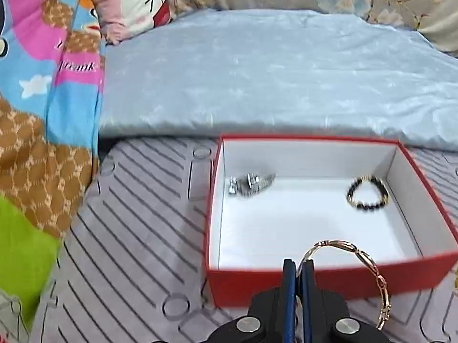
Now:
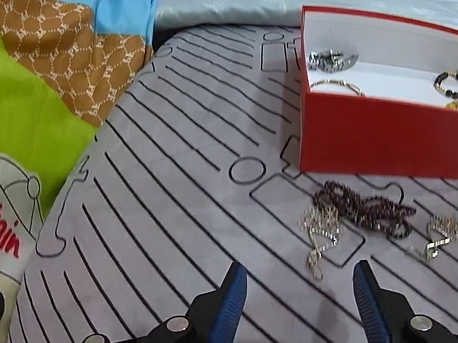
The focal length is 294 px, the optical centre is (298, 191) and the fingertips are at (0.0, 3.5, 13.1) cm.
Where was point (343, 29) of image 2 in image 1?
[259, 151]
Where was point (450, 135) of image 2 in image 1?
[335, 282]
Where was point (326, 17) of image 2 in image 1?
[242, 144]
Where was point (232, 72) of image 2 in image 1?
[164, 201]
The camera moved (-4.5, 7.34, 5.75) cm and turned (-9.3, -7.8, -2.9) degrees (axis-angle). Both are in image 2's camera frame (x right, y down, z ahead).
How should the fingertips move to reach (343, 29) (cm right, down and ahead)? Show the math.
Same point in image 1: (259, 151)
Lens distortion: too large to triangulate
Depth ≈ 28.5 cm
Right of the camera ≈ 4.9 cm
Down from the camera ≈ -17.8 cm
Offset = (right, down, depth) - fingertips = (4.9, -17.8, 28.5) - (0.0, 3.5, 13.1) = (4.9, -21.3, 15.4) cm
Would closing now pinch that exact spot? no
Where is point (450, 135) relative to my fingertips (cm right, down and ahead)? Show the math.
Same point in image 1: (335, 282)
Lens distortion: too large to triangulate
Depth ≈ 17.3 cm
Right of the camera ≈ 10.1 cm
Down from the camera ≈ -3.7 cm
Offset = (right, down, depth) - fingertips = (10.1, -3.7, 17.3) - (0.0, 3.5, 13.1) = (10.1, -7.2, 4.2) cm
Would closing now pinch that exact spot? no
